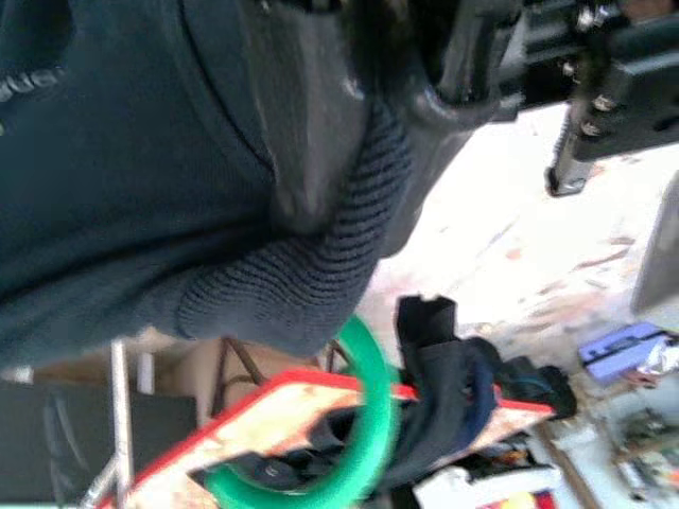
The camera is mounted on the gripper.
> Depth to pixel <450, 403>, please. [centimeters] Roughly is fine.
70 centimeters
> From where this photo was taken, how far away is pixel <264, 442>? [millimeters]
646 millimeters
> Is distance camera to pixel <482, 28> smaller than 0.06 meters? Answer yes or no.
no
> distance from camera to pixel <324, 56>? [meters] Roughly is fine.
0.08 meters
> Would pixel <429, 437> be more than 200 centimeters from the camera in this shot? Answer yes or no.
no
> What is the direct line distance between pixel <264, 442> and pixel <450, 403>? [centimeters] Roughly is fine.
31 centimeters
